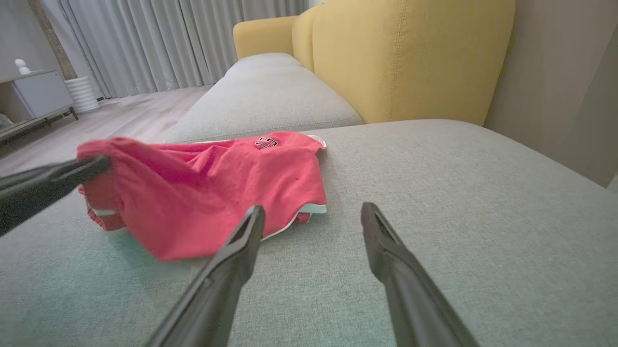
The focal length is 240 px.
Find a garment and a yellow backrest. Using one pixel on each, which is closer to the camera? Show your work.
Garment: pixel (217, 193), depth ≈ 24.1 cm
Yellow backrest: pixel (410, 58), depth ≈ 53.0 cm
Compare the depths: 24.1 < 53.0
Closer: garment
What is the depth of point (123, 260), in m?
0.21
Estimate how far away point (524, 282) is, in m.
0.18
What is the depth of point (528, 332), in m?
0.15
